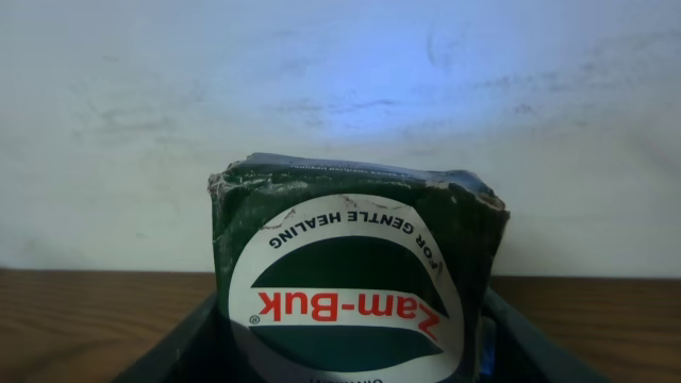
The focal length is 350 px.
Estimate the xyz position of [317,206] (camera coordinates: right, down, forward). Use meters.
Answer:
(-0.004, 0.003, 0.062)

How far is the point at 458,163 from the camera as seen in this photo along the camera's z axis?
20.0 centimetres

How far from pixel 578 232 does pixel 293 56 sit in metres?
0.197

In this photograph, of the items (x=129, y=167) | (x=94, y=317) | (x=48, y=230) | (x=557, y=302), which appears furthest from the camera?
(x=48, y=230)

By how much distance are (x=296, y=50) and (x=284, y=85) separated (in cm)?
2.2

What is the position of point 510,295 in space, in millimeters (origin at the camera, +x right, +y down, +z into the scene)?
(116, 71, 231)

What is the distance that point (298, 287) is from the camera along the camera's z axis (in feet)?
0.210

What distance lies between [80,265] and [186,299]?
6.20 inches

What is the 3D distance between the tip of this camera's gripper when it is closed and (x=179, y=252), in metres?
0.260

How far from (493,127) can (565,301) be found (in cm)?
12.7

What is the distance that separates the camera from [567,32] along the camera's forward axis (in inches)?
6.06

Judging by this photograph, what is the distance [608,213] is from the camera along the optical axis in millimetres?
195

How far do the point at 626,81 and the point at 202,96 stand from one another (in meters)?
0.226

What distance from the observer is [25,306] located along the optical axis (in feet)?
1.080

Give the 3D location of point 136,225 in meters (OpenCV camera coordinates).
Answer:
(-0.177, 0.031, 0.303)

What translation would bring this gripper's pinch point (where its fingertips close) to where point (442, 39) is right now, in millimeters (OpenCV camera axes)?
(51, -108, 73)

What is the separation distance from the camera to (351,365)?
0.209 feet

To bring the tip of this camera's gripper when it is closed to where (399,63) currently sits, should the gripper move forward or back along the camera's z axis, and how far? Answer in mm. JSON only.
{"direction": "forward", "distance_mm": 84}

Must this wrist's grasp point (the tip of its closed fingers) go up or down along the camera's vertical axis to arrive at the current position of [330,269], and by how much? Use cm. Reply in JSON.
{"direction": "up", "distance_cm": 2.0}

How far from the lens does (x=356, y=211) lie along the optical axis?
62mm

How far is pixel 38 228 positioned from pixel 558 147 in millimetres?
446

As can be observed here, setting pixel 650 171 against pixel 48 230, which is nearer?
pixel 650 171

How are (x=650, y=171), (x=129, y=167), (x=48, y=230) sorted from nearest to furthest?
(x=650, y=171) < (x=129, y=167) < (x=48, y=230)

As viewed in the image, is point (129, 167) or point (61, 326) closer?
point (129, 167)

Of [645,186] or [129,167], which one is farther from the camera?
[129,167]

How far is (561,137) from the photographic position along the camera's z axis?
179 mm

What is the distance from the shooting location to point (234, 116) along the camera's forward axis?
220 millimetres
